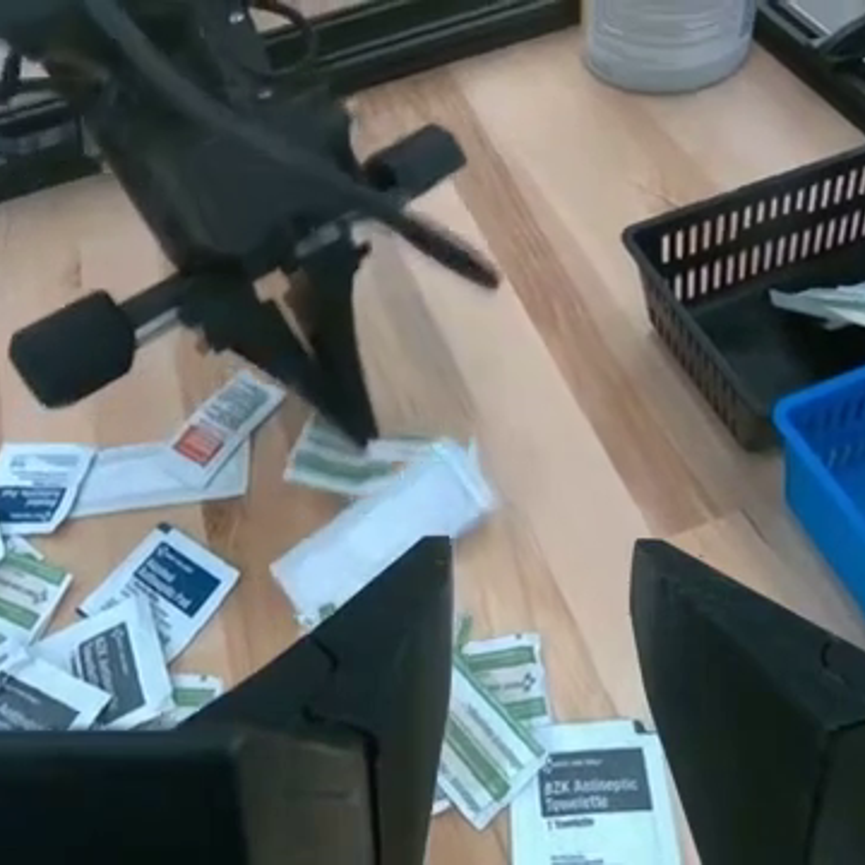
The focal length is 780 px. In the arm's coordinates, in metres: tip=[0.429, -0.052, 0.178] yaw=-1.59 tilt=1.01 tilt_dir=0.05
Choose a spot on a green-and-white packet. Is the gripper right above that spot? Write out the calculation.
Green-and-white packet: at (13, 609)
Where the gripper would land: (565, 822)
Error right in the image: about -0.223 m
Error up in the image: about 0.084 m
Image right, in the arm's axes = (cos(yaw), sin(yaw)) = (cos(-1.59), sin(-1.59)) = (-0.019, -1.000)
Image up, in the arm's axes = (-sin(yaw), cos(yaw)) = (1.000, -0.019)
Move = error right * image right + error up * image up = -0.223 * (-0.019, -1.000) + 0.084 * (1.000, -0.019) = (0.088, 0.221) m
Target = tip + move = (0.429, -0.052) + (0.088, 0.221) = (0.517, 0.169) m
Distance to move = sqrt(0.088^2 + 0.221^2) = 0.238 m
Lined up (within 0.02 m)? 0.238 >= 0.02, so no
